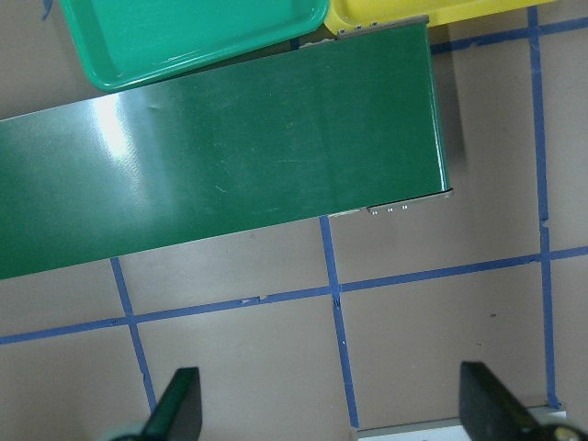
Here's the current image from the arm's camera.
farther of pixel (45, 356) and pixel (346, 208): pixel (45, 356)
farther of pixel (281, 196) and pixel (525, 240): pixel (525, 240)
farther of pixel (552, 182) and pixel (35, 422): pixel (35, 422)
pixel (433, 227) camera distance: 47cm
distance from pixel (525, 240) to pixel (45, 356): 59cm
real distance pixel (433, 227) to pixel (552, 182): 13cm
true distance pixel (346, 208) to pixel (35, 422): 50cm
